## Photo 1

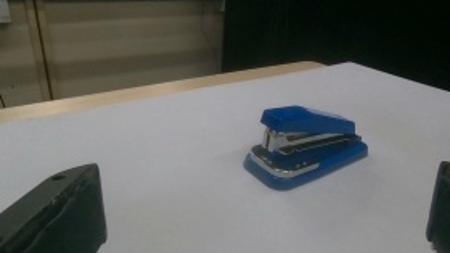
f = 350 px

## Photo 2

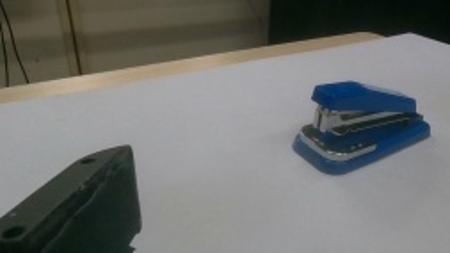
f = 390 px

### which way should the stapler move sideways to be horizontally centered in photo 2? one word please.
left

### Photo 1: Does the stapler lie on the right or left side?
right

